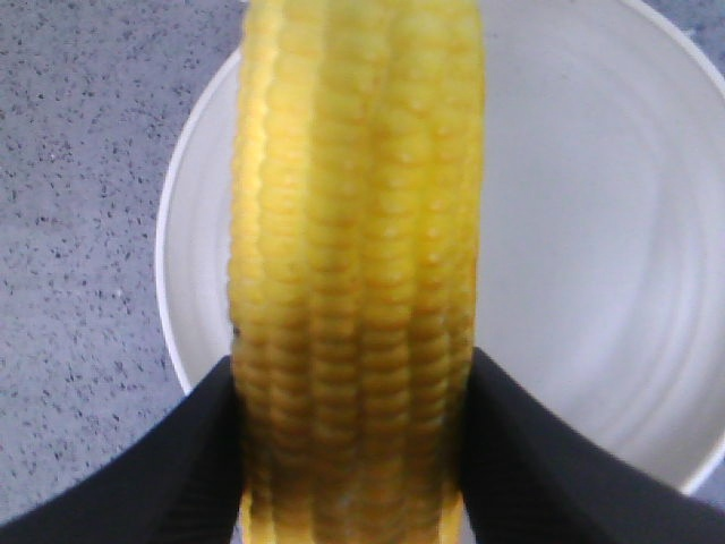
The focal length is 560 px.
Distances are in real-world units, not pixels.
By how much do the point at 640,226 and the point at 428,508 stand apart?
15.8 centimetres

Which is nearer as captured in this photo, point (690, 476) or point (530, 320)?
point (690, 476)

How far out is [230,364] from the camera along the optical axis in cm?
10.5

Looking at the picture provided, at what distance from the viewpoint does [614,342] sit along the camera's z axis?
0.624 ft

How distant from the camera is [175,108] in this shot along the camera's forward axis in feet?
0.770

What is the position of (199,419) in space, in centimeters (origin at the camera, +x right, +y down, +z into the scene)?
(-2.4, 2.7, 8.9)

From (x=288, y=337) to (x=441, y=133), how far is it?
0.132 feet

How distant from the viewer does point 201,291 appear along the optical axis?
210mm

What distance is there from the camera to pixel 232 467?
0.095 metres

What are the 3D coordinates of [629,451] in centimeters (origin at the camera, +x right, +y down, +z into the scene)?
(8.9, 6.4, 17.9)

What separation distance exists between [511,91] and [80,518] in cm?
18.7

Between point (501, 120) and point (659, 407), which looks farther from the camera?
point (501, 120)

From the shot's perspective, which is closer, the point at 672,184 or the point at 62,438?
the point at 672,184

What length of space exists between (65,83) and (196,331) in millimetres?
129

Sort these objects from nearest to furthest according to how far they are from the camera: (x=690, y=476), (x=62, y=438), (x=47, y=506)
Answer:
(x=47, y=506) → (x=690, y=476) → (x=62, y=438)

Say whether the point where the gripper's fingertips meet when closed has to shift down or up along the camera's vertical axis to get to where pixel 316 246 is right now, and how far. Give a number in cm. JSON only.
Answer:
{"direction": "up", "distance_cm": 3.0}

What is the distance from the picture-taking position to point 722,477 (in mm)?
187

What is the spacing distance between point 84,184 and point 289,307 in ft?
0.610

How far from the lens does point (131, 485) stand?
7.2 centimetres

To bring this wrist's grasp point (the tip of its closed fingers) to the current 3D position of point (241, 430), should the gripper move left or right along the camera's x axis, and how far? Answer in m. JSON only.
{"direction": "left", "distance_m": 0.019}

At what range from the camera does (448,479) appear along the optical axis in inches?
2.80

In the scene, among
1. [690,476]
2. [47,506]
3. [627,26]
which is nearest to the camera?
[47,506]

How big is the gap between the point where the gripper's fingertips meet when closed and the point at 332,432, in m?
0.037

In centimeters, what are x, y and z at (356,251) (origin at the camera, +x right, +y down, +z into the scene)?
(0.1, 0.0, 8.7)

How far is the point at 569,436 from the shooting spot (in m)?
0.083

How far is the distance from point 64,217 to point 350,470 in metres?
0.198

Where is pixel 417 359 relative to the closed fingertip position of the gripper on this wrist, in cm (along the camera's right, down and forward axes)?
(1.1, -1.2, -2.9)
